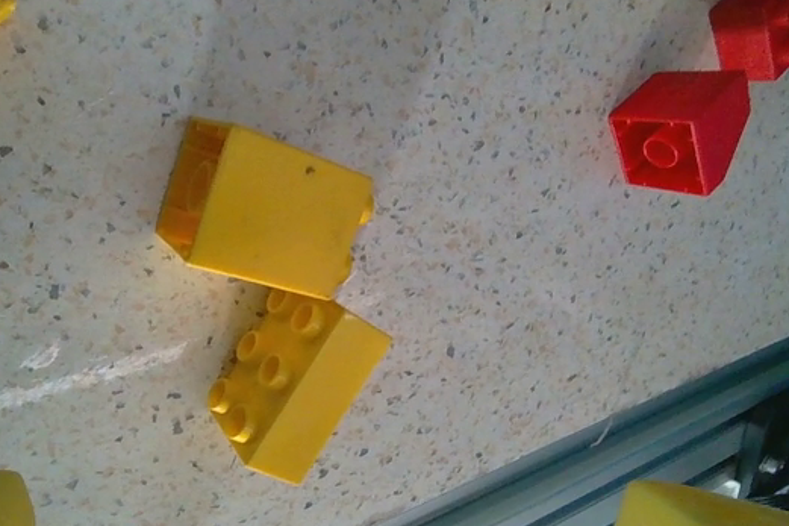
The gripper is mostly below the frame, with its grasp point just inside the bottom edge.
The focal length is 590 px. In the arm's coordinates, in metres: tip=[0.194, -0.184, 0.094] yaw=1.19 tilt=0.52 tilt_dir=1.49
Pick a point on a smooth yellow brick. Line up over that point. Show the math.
Smooth yellow brick: pixel (270, 208)
Going straight down, the gripper lands at: (176, 330)
Offset right in the image ≈ 0.015 m
Offset up in the image ≈ 0.037 m
Image right, in the arm's axes = (cos(yaw), sin(yaw)) = (cos(1.19), sin(1.19)) = (0.372, 0.928)
Image up, in the arm's axes = (-sin(yaw), cos(yaw)) = (-0.928, 0.372)
Move = offset right × image right + offset up × image up = 0.015 × (0.372, 0.928) + 0.037 × (-0.928, 0.372) = (-0.029, 0.028) m
Target = tip + move = (0.194, -0.184) + (-0.029, 0.028) = (0.165, -0.156) m
Length of the move = √((-0.029)² + 0.028²) = 0.040 m
Lined up before moving (within 0.02 m)? 0.040 ≥ 0.02, so no
